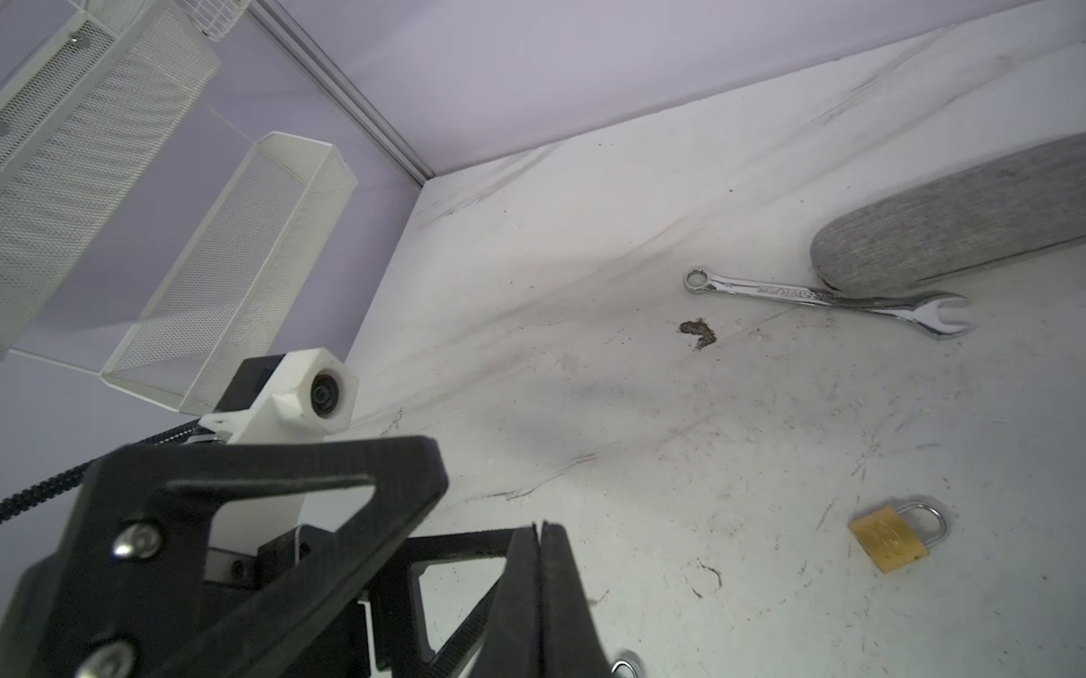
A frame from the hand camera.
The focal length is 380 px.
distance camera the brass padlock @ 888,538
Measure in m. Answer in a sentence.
Along the camera's viewing axis, the brass padlock @ 888,538 is 0.207 m out.
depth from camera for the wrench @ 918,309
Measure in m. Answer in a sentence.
Measured from the camera, the wrench @ 918,309 is 0.248 m away.
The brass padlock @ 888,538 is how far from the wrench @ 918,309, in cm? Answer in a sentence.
As the crow flies, the wrench @ 918,309 to the brass padlock @ 888,538 is 13.8 cm.
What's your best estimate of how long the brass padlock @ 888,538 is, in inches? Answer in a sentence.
Measured along its longest side, the brass padlock @ 888,538 is about 1.8 in.
